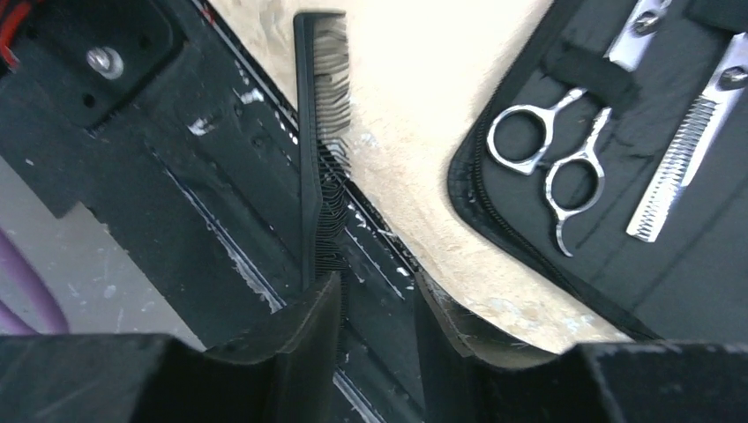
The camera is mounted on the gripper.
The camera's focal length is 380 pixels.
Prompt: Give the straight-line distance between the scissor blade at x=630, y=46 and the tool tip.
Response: Around 5.5 inches.

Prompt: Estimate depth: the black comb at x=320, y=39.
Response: Around 6.9 inches.

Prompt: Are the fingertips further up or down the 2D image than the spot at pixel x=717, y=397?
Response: Up.

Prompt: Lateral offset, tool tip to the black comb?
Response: 1.0 inches left.

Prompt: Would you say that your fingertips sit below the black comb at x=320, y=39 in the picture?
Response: Yes.

